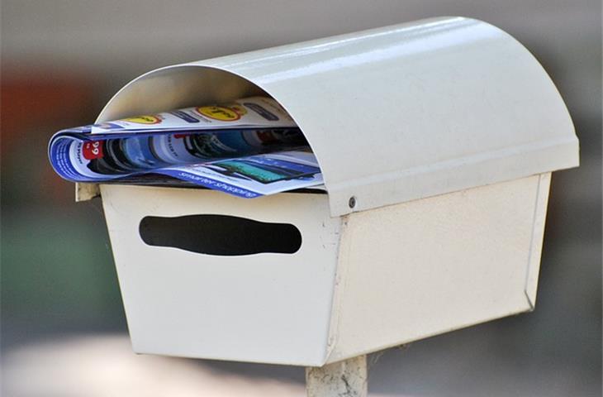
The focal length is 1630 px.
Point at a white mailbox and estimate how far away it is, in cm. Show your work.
Pixel: (379, 208)
Endpoints: (123, 290), (565, 112)
Size in pixels = sqrt((565 - 123)^2 + (290 - 112)^2) = 476 px
Actual size ≈ 39.9 cm
Distance from the camera = focal length * actual size / size in pixels = 1630 * 39.9 / 476 = 136.6 cm
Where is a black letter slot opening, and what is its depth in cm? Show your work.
Pixel: (220, 235)
Endpoints: (139, 230), (301, 240)
Size in pixels = sqrt((301 - 139)^2 + (240 - 230)^2) = 162 px
Actual size ≈ 13.8 cm
Distance from the camera = focal length * actual size / size in pixels = 1630 * 13.8 / 162 = 138.9 cm
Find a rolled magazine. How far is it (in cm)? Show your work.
Pixel: (192, 149)
Endpoints: (49, 149), (309, 149)
Size in pixels = 309 - 49 = 260 px
Actual size ≈ 22.3 cm
Distance from the camera = focal length * actual size / size in pixels = 1630 * 22.3 / 260 = 139.8 cm
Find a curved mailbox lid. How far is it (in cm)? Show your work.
Pixel: (393, 107)
Endpoints: (125, 87), (572, 123)
Size in pixels = sqrt((572 - 125)^2 + (123 - 87)^2) = 448 px
Actual size ≈ 37.9 cm
Distance from the camera = focal length * actual size / size in pixels = 1630 * 37.9 / 448 = 137.9 cm
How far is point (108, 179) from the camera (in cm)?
135.5
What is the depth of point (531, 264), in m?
1.462
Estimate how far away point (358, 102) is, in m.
1.330
